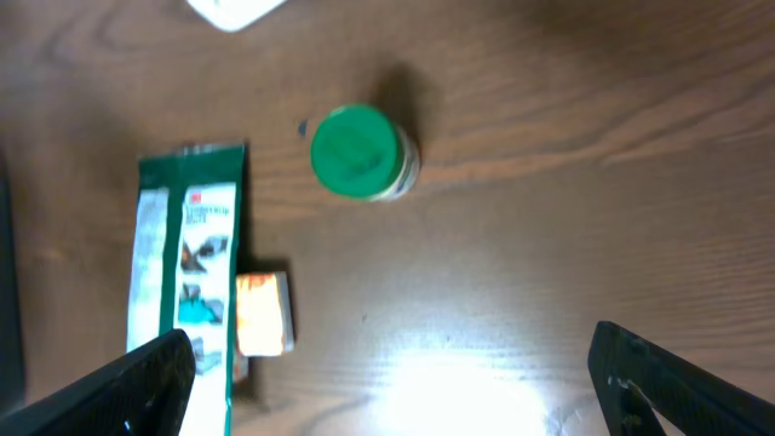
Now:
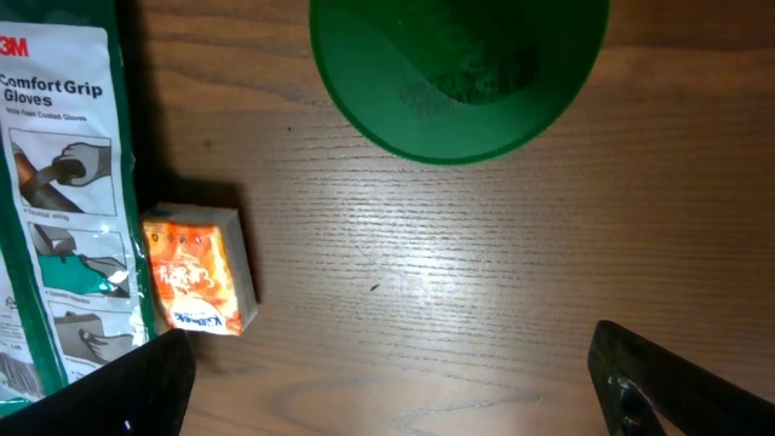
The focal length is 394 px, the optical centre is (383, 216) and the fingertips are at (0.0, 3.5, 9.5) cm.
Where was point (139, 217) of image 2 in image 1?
[235, 274]
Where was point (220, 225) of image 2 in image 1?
[276, 275]
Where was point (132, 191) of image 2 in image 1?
[234, 260]
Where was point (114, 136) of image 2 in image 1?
[230, 232]
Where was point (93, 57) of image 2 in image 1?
[228, 195]
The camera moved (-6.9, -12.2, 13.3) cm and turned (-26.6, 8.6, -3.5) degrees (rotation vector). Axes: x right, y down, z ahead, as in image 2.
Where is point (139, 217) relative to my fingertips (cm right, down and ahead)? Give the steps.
Same point in image 1: (235, 274)
Lens distortion: small
Corrected for the turn = (235, 274) rotated by (26.6, -8.6, 3.5) degrees = (155, 71)
Parallax in y = 71 - 217 = -146 px
Pixels from centre = 71 - 216 = -145 px
Depth = (focal length · move down - pixels from centre · move ahead) / parallax = (394 · (-12.2) - (-145) · 13.3) / (-146) = (-4806.8 - (-1928.5)) / (-146) = -2878.3 / (-146) = 19.7 cm
Right of the camera = (x - centre x) · depth / focal length = (139 - 383) · 19.7 / 394 = -12.2 cm
Down from the camera = (y - centre y) · depth / focal length = (217 - 216) · 19.7 / 394 = 0.0 cm
Offset = (right, down, depth) - fingertips = (-12.2, 0.0, 19.7) - (0.0, 3.5, 9.5) = (-12.2, -3.5, 10.2) cm
Between the fingers? no
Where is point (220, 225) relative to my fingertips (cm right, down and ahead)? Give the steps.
Same point in image 1: (276, 275)
Lens distortion: small
Corrected for the turn = (276, 275) rotated by (26.6, -8.6, 3.5) degrees = (204, 75)
Parallax in y = 75 - 225 = -150 px
Pixels from centre = 75 - 216 = -141 px
Depth = (focal length · move down - pixels from centre · move ahead) / parallax = (394 · (-12.2) - (-141) · 13.3) / (-150) = (-4806.8 - (-1875.3)) / (-150) = -2931.5 / (-150) = 19.5 cm
Right of the camera = (x - centre x) · depth / focal length = (220 - 383) · 19.5 / 394 = -8.1 cm
Down from the camera = (y - centre y) · depth / focal length = (225 - 216) · 19.5 / 394 = 0.4 cm
Offset = (right, down, depth) - fingertips = (-8.1, 0.4, 19.5) - (0.0, 3.5, 9.5) = (-8.1, -3.1, 10.0) cm
Between the fingers? no
